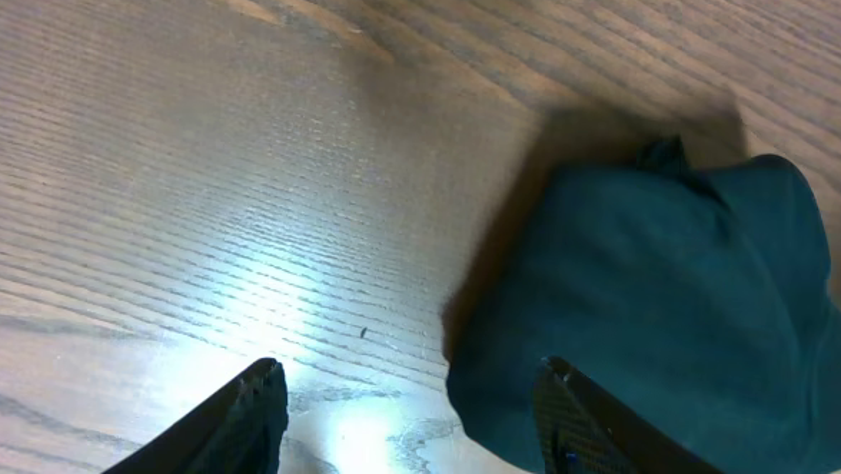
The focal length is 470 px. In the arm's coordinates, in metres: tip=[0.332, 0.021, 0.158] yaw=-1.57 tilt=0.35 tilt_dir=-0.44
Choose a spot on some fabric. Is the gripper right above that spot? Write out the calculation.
Fabric: pixel (660, 287)
Where the gripper would land: (364, 234)
Error right in the image: about 0.135 m
Error up in the image: about -0.016 m
Image right, in the arm's axes = (cos(yaw), sin(yaw)) = (cos(-1.57), sin(-1.57)) = (0.001, -1.000)
Image up, in the arm's axes = (-sin(yaw), cos(yaw)) = (1.000, 0.001)
Move = error right * image right + error up * image up = 0.135 * (0.001, -1.000) + (-0.016) * (1.000, 0.001) = (-0.016, -0.135) m
New position = tip + move = (0.332, 0.021) + (-0.016, -0.135) = (0.316, -0.114) m
Length of the move = sqrt((-0.016)^2 + (-0.135)^2) = 0.136 m
Lined up (within 0.02 m)? 0.136 >= 0.02, so no
